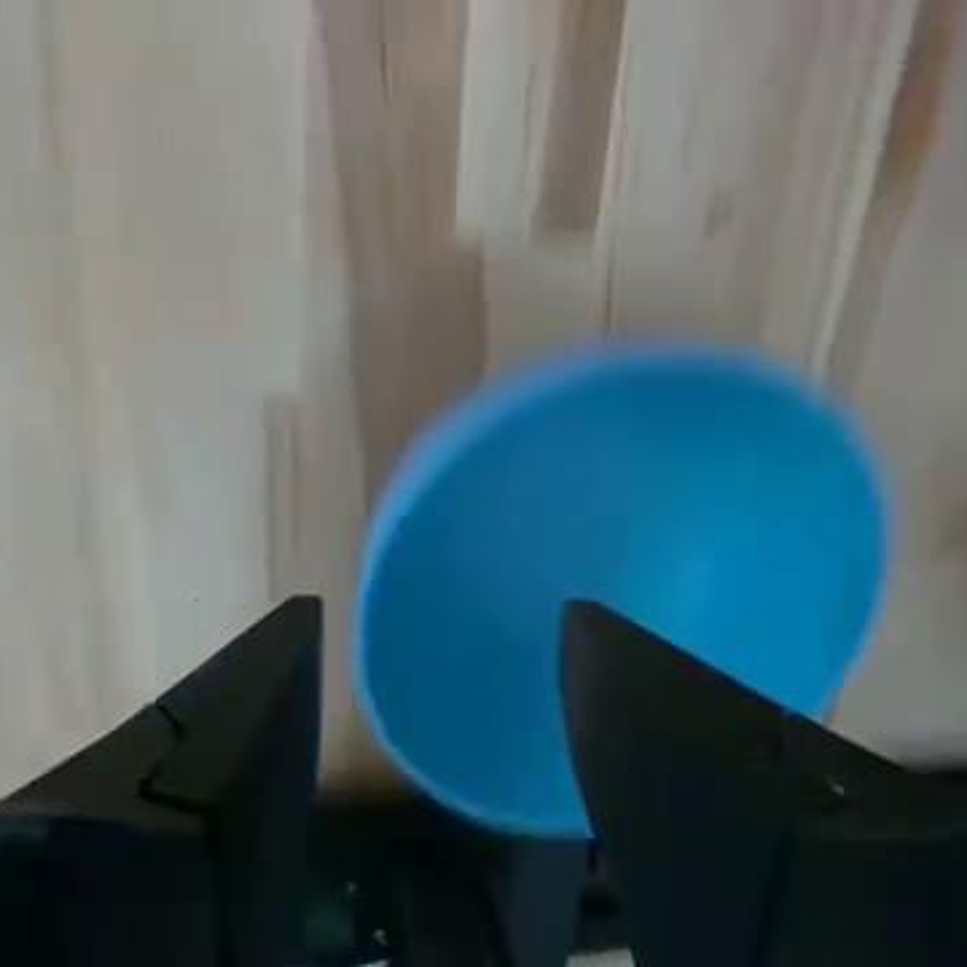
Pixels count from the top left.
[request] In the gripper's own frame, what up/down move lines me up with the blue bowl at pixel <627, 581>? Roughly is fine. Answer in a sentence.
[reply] The TCP, moving up or down in the gripper frame to center on the blue bowl at pixel <627, 581>, needs to go 7 centimetres down.
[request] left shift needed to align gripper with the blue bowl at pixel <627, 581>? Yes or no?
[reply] No
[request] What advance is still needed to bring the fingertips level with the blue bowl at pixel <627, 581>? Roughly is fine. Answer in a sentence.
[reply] Measured along the approach axis, the fingertips are short of the blue bowl at pixel <627, 581> by 17 centimetres.
